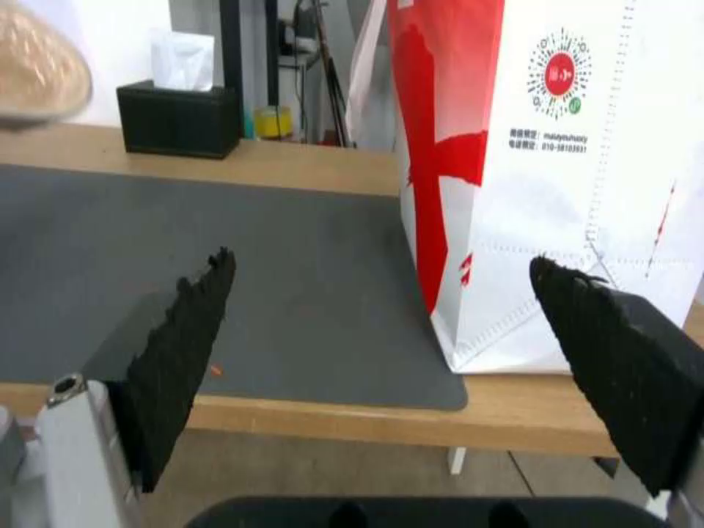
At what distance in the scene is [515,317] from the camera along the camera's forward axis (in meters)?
0.292

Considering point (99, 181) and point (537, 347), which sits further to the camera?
point (99, 181)

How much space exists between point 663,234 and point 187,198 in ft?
1.931

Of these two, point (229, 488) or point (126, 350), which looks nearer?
point (126, 350)

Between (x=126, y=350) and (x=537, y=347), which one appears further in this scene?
(x=537, y=347)

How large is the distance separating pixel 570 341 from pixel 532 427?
0.232m

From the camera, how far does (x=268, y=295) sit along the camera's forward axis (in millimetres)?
408

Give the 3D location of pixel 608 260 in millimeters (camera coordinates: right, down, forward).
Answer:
(196, -5, 273)

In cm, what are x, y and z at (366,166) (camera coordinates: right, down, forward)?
(2.6, -17.2, 79.3)

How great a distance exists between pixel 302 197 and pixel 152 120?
0.340 metres

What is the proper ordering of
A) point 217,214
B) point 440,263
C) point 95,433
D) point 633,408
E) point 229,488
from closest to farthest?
point 95,433
point 633,408
point 440,263
point 217,214
point 229,488

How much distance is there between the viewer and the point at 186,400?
94 mm

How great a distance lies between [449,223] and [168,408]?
23.4 centimetres

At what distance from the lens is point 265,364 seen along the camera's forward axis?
330 millimetres

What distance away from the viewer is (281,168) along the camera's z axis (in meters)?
0.723

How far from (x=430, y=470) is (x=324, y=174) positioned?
3.009 ft

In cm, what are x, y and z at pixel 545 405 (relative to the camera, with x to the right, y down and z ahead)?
(17.2, 9.3, 31.9)

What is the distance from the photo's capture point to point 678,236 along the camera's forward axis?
0.266 meters

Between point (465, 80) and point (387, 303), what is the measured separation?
0.730ft

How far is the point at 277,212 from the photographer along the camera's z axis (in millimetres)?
570

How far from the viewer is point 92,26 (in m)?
0.775

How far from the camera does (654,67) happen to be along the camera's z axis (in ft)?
0.744

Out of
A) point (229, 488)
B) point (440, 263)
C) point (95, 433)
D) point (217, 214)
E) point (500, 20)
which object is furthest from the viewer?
point (229, 488)
